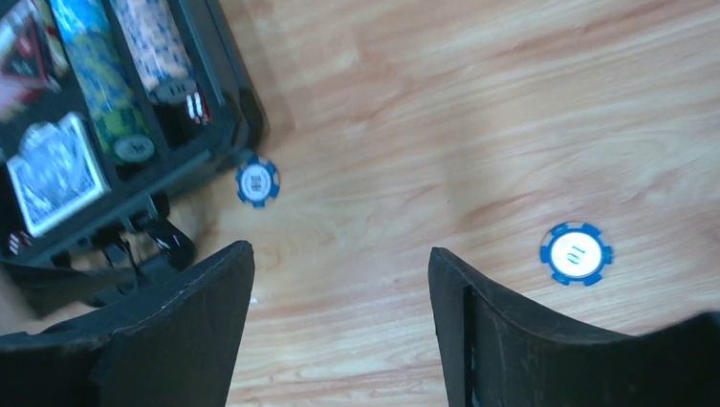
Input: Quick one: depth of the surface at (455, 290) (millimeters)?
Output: 106
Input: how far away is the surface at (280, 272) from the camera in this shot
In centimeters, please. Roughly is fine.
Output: 32
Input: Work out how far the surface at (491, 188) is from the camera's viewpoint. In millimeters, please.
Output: 267
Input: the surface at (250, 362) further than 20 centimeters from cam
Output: Yes
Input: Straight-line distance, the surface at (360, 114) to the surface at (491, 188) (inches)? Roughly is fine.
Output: 4
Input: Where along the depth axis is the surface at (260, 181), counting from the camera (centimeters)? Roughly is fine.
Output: 32
